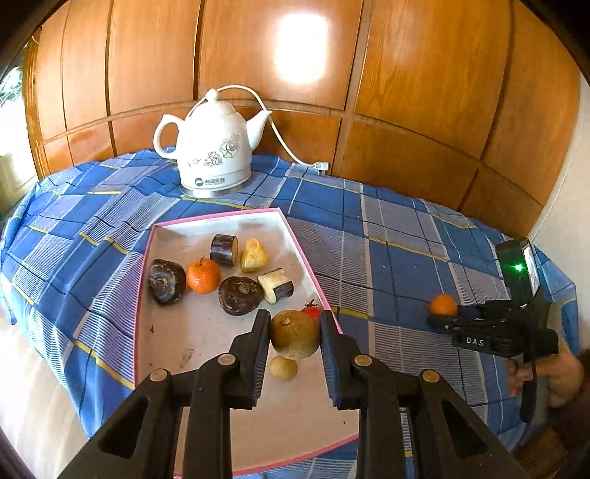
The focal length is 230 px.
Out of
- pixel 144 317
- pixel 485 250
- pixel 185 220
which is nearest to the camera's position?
pixel 144 317

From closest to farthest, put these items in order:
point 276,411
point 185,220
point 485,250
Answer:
point 276,411 < point 185,220 < point 485,250

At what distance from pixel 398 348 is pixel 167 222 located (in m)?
0.340

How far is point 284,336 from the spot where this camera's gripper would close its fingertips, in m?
0.028

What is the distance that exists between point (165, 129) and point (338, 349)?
2.350 feet

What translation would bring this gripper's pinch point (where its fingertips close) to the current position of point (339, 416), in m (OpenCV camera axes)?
(0.041, 0.107, 0.031)

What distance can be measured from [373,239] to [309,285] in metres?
0.175

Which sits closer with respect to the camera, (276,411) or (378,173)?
(276,411)

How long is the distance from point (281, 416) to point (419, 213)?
0.481 meters

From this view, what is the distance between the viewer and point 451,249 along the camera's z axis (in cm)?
37.9

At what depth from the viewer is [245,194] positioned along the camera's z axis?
0.408 m

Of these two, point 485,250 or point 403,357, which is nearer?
point 403,357

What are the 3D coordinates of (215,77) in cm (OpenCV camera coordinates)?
(-19.0, -44.2, 40.1)

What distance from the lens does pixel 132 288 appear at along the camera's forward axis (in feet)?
0.735

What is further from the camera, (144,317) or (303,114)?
(303,114)

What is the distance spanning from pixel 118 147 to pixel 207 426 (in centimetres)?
89.3

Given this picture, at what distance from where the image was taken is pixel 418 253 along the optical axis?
1.165ft

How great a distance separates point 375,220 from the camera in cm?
40.6

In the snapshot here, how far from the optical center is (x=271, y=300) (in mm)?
233

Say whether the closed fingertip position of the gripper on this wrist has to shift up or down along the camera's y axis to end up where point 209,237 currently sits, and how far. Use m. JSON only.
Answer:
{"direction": "up", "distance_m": 0.063}

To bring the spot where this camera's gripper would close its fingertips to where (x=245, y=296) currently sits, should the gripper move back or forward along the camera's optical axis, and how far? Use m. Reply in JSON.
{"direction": "forward", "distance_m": 0.089}

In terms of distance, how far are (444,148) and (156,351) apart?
0.678 metres

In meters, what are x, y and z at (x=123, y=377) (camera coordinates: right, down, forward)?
(-0.170, 0.121, 0.155)

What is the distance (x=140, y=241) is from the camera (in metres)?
0.280

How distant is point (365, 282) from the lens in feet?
0.950

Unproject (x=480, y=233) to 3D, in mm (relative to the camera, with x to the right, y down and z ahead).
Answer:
(471, -59, 422)

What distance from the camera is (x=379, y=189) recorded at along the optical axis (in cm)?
50.5
